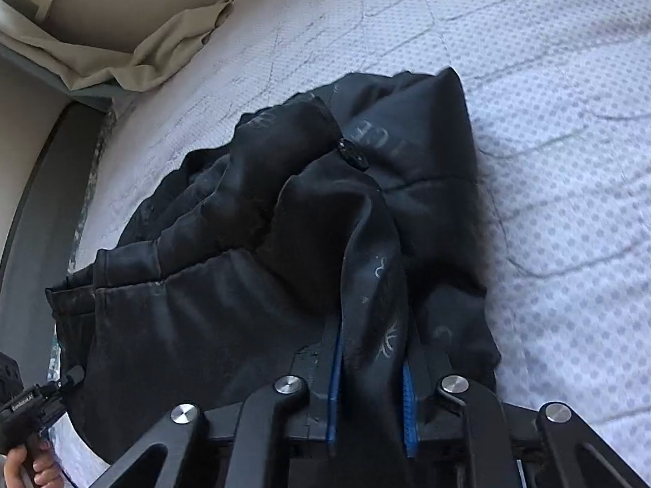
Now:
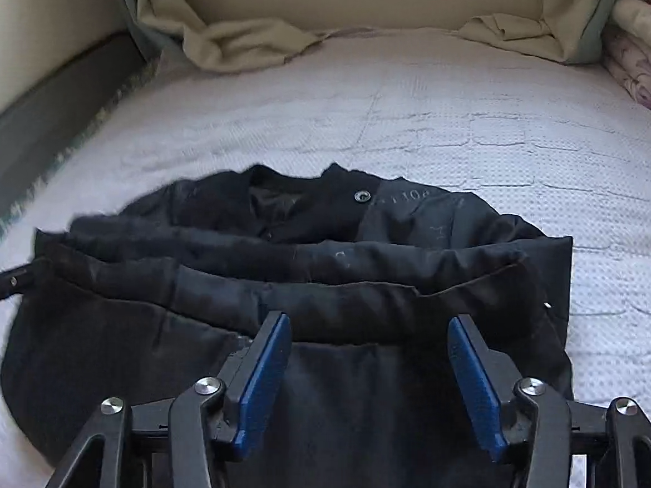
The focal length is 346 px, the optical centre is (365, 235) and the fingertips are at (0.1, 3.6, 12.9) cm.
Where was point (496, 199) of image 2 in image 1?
[397, 62]
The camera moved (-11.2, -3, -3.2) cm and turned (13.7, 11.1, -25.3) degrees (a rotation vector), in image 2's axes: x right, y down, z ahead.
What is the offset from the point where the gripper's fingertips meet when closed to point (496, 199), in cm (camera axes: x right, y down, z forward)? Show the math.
Match in image 1: (397, 62)
Lens distortion: significant, but it mostly cancels in the depth
Corrected for the turn = (397, 62) rotated by (-13.7, -11.1, 25.3) degrees = (379, 169)
Disparity in x = 379 - 496 = -117 px
Pixels from centre = 379 - 365 = 14 px
Depth = (focal length * move right - pixels from centre * move ahead) / disparity = (346 * (-11.2) - 14 * (-3.2)) / (-117) = (-3875.2 - (-44.8)) / (-117) = -3830.4 / (-117) = 32.7 cm
Right of the camera ≈ 13.2 cm
Down from the camera ≈ -3.6 cm
From the fingertips = (right, down, depth) - fingertips = (13.2, -3.6, 32.7) - (0.1, 3.6, 12.9) = (13.1, -7.2, 19.8) cm
Between the fingers? no
